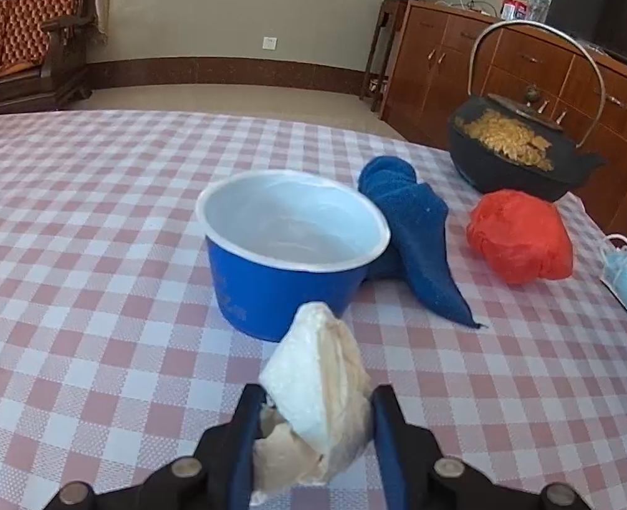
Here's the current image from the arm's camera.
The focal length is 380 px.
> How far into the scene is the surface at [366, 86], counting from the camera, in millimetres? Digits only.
2385
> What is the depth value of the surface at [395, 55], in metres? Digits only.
1.936
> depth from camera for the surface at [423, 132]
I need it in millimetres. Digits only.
1756
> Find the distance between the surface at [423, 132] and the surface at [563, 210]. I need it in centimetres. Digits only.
149.3
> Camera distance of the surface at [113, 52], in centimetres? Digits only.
192.8
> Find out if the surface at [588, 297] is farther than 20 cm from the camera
yes
